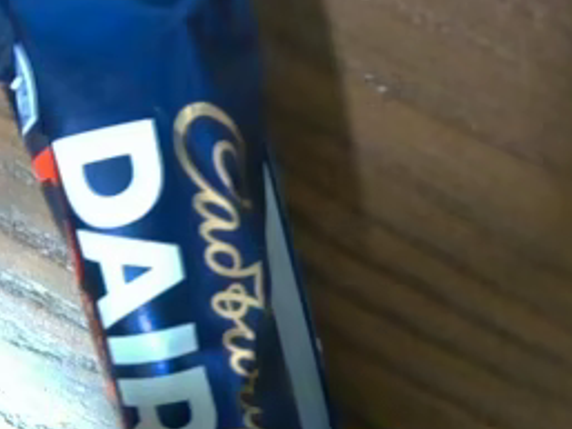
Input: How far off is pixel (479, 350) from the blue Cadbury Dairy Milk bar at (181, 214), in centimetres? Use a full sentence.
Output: The blue Cadbury Dairy Milk bar at (181, 214) and pixel (479, 350) are 5.0 centimetres apart.
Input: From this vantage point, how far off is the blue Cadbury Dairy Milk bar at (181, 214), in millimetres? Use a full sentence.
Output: Looking through the camera, the blue Cadbury Dairy Milk bar at (181, 214) is about 66 millimetres away.
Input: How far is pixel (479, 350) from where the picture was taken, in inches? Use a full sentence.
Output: The estimated depth of pixel (479, 350) from the camera is 3.8 inches.
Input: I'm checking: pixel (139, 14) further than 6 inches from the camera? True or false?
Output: false
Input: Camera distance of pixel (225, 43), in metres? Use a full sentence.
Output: The camera sees pixel (225, 43) at a depth of 0.073 metres.
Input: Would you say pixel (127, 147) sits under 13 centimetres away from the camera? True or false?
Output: true
